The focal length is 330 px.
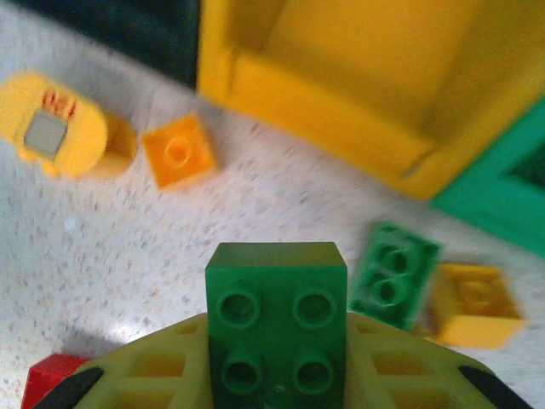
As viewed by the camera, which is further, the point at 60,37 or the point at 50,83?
the point at 60,37

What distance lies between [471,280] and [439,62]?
11.8 cm

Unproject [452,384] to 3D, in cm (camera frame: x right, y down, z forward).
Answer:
(3.1, 3.1, 5.8)

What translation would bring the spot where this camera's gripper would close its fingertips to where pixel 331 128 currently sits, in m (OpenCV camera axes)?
(0.024, -0.070, 0.055)

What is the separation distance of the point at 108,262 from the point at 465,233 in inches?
8.00

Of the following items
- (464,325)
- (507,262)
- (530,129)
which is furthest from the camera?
(507,262)

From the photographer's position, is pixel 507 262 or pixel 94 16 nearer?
pixel 94 16

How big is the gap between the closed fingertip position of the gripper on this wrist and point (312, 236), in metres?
0.098

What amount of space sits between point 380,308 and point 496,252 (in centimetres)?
7.6

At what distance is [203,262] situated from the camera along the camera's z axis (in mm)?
190

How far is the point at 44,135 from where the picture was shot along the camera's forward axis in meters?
0.163

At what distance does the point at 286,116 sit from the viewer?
151 mm

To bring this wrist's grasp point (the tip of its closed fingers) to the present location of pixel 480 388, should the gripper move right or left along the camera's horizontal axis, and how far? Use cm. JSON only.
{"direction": "right", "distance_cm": 3.4}

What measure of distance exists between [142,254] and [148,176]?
0.148 feet

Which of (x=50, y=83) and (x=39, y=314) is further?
(x=39, y=314)

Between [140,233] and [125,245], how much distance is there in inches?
0.46

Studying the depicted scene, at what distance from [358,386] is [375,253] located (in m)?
0.109

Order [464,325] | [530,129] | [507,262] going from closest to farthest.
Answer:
[530,129] < [464,325] < [507,262]

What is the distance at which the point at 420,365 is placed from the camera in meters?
0.068

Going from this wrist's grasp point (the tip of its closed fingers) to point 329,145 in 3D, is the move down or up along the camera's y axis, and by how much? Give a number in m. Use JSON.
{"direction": "up", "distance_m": 0.063}

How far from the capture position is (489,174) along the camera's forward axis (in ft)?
0.429

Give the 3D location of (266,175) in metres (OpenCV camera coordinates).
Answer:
(-0.004, -0.018, 0.189)

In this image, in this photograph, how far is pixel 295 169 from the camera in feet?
0.617

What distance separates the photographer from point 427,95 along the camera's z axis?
180mm

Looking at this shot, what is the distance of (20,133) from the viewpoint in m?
0.164

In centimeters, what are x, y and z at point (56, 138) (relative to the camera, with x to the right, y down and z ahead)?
(-10.7, -3.4, 16.3)

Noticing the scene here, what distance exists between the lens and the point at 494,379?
5.9 centimetres
